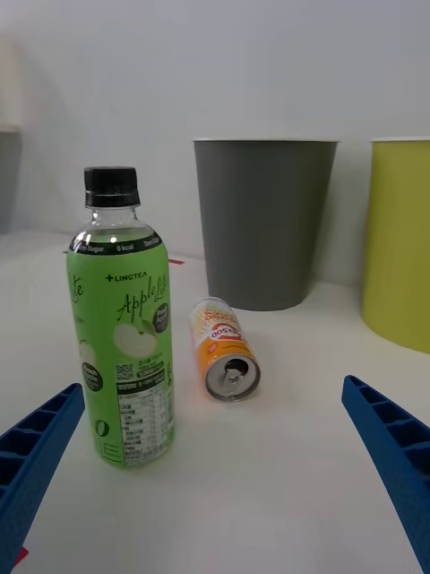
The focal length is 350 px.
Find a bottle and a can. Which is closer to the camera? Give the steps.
Bottle: pixel (122, 323), depth: about 20.8 cm
Can: pixel (223, 360), depth: about 30.5 cm
Comparison: 20.8 < 30.5
Closer to the camera: bottle
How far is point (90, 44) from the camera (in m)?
0.670
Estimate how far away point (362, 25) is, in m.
0.463
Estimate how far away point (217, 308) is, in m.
0.388
